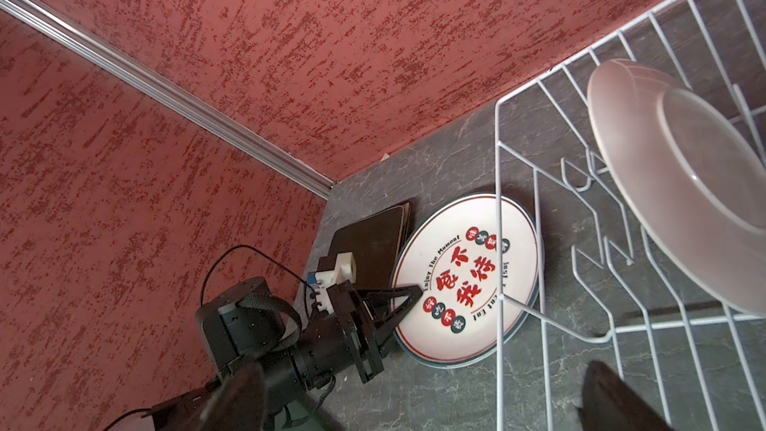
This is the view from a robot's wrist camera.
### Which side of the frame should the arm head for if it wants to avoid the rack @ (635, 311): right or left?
left

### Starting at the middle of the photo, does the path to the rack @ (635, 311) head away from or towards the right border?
towards

